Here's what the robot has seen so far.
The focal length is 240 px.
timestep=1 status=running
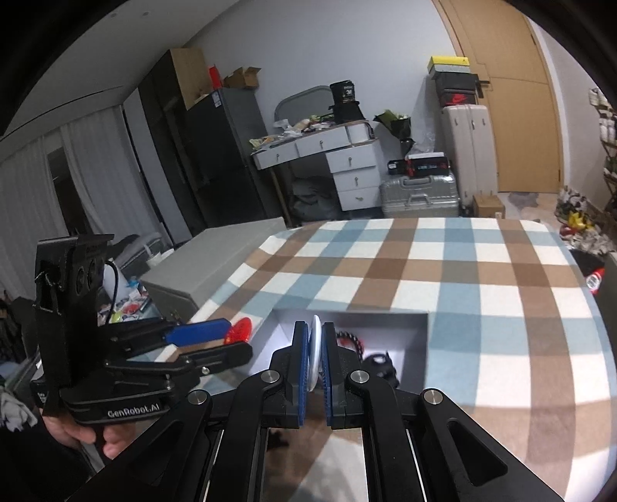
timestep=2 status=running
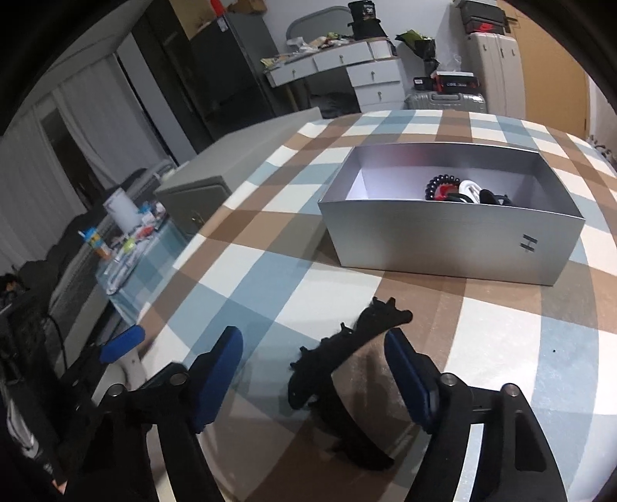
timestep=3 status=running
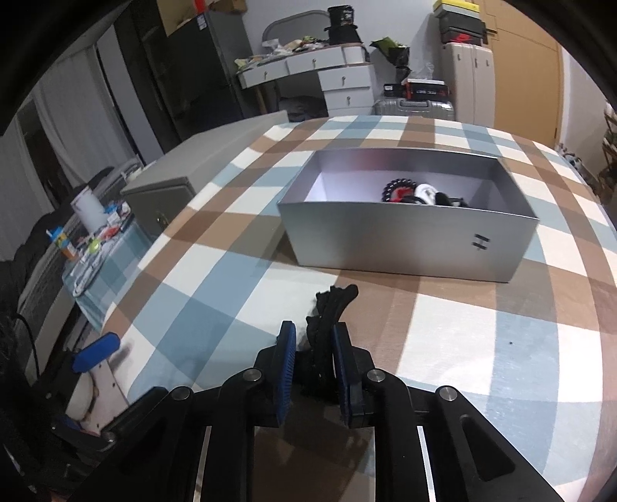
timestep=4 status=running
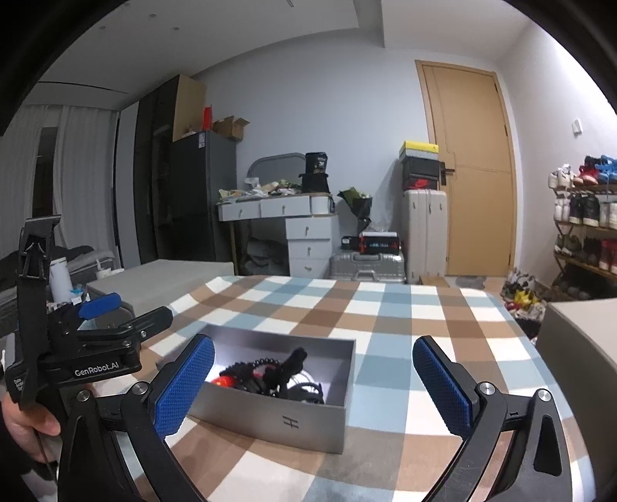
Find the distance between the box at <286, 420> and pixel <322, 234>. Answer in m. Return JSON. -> {"answer_m": 1.59}
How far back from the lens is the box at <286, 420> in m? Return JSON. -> {"answer_m": 0.15}
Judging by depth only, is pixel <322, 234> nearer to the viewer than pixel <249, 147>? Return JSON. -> {"answer": true}
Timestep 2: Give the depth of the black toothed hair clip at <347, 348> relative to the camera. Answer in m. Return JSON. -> {"answer_m": 0.14}
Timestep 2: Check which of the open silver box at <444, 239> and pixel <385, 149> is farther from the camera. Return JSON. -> {"answer": "pixel <385, 149>"}
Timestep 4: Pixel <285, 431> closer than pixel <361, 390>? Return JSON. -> {"answer": true}
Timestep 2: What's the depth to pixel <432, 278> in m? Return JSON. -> {"answer_m": 0.16}
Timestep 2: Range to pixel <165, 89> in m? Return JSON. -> {"answer_m": 1.65}
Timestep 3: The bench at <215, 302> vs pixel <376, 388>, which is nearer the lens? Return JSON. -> {"answer": "pixel <376, 388>"}
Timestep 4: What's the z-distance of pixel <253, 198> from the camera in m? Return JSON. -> {"answer_m": 1.78}
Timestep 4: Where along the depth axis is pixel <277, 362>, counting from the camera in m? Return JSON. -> {"answer_m": 0.25}
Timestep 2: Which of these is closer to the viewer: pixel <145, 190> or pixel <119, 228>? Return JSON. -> {"answer": "pixel <119, 228>"}
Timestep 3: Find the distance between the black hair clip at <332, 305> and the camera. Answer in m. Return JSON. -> {"answer_m": 0.15}
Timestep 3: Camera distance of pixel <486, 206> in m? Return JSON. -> {"answer_m": 0.19}
